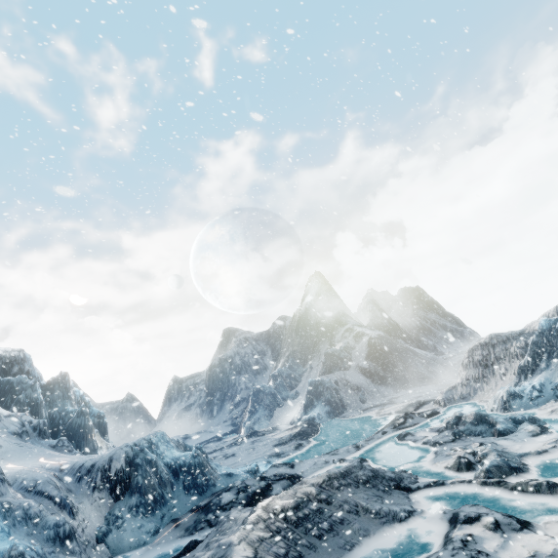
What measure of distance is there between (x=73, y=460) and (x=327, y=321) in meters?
60.4

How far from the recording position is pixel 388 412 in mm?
35808

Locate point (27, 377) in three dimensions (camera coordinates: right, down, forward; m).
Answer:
(-28.19, 11.18, 34.03)

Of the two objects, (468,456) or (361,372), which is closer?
(468,456)

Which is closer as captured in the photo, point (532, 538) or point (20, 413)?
point (532, 538)

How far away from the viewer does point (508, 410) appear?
22.2m

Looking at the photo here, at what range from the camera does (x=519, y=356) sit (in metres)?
29.0

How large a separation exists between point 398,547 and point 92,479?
61.5 feet

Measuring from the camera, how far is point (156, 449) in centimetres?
2332

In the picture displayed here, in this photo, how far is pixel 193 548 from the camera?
557 inches

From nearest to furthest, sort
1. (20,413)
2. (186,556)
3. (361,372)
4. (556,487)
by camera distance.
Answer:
(556,487) → (186,556) → (20,413) → (361,372)

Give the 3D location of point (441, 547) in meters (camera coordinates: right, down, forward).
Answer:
(4.92, 8.22, 9.51)

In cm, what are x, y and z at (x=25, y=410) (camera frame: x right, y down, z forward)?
(-2516, 1320, 3008)

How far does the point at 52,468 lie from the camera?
2090 centimetres

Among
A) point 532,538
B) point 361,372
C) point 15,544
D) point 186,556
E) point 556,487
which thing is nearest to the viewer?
point 532,538

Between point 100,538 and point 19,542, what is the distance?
4.90 meters

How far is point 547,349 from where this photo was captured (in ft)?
83.3

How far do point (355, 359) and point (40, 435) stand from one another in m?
47.0

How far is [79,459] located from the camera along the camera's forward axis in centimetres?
2185

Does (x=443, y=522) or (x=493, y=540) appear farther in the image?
(x=443, y=522)

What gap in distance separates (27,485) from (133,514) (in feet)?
20.9

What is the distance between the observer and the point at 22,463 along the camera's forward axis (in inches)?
852

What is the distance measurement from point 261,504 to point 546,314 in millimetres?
31520
